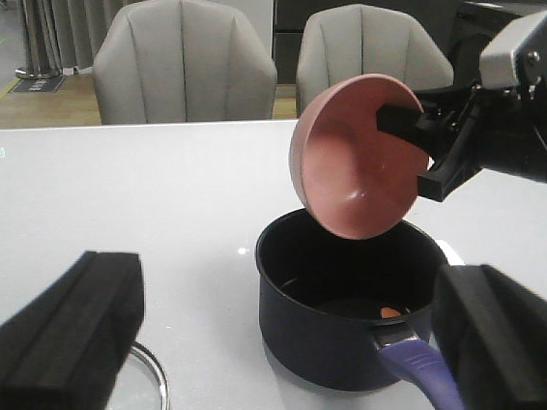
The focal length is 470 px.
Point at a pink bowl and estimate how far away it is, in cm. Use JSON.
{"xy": [354, 171], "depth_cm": 41.6}
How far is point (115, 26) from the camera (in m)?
1.23
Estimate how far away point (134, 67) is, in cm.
124.9
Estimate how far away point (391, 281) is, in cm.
47.1
